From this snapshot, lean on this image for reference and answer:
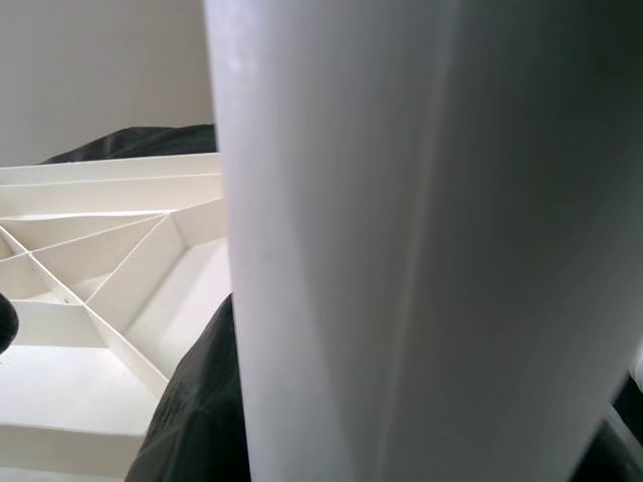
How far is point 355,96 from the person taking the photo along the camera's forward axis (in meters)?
0.047

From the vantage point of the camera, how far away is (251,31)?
1.91 inches

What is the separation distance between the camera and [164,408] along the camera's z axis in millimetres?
68

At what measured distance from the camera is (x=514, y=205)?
47 mm

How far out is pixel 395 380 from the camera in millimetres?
57

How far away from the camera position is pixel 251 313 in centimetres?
6.3

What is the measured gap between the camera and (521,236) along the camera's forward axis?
0.048 meters

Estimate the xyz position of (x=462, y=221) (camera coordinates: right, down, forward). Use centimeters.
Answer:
(1.7, -0.2, 4.8)

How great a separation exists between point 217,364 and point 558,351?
53mm

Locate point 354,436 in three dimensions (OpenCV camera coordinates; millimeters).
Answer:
(5, 30, 61)

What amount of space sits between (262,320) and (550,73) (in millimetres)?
48

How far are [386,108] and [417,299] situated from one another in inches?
0.93

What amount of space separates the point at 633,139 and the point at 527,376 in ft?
0.108

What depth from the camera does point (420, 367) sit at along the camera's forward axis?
5.5 centimetres

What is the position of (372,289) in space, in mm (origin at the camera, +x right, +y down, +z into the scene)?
(7, 7, 53)

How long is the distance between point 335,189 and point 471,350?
0.028 m

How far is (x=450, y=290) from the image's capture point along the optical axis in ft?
0.166
